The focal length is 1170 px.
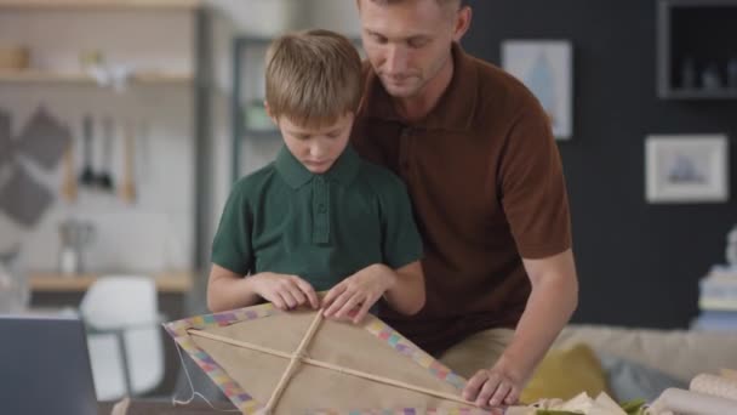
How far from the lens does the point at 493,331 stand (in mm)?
2266

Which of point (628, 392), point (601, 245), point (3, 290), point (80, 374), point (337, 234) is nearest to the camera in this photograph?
point (80, 374)

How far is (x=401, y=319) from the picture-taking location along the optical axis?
2271mm

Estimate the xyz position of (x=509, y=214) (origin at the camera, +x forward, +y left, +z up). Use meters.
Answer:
(2.18, -0.26, -0.01)

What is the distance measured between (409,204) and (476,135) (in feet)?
0.89

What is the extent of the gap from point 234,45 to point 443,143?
14.2 ft

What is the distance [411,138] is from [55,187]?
4.86 meters

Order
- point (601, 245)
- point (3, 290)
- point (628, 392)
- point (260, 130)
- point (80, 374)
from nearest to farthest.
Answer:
point (80, 374) → point (628, 392) → point (3, 290) → point (601, 245) → point (260, 130)

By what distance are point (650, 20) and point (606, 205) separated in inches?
32.7

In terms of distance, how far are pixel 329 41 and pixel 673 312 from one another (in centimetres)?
364

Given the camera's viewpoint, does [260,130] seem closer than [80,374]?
No

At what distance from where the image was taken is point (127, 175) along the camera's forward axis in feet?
21.7

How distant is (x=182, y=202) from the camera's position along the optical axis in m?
6.62

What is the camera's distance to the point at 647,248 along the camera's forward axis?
5137 millimetres

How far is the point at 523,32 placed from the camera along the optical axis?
514 centimetres

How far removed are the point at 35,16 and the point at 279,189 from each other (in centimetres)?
505

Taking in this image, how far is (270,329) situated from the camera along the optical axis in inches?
65.7

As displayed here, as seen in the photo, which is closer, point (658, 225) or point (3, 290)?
point (3, 290)

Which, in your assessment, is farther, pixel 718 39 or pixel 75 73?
pixel 75 73

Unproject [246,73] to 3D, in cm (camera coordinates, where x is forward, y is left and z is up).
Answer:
(642, 67, 73)

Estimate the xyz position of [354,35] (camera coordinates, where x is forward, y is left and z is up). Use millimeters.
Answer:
(6355, 75, 928)

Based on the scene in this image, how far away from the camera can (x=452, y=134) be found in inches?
87.2

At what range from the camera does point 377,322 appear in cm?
173
